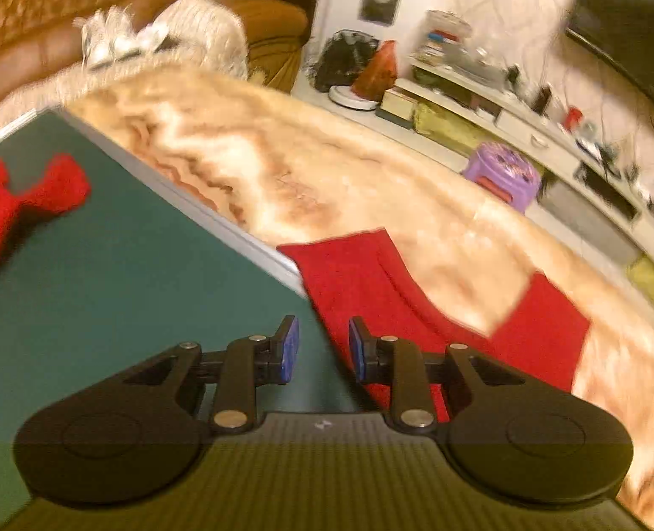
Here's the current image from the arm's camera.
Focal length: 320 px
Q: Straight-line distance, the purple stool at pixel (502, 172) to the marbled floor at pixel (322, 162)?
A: Somewhere around 33.5 inches.
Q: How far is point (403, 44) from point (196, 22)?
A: That's roughly 49.0 inches.
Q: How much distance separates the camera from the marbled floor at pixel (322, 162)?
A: Roughly 13.8 inches from the viewpoint.
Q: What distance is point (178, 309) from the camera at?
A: Roughly 7.8 inches.
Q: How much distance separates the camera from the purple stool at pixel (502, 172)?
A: I'd say 36.2 inches.
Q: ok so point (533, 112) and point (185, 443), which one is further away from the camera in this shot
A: Point (533, 112) is the farther one.
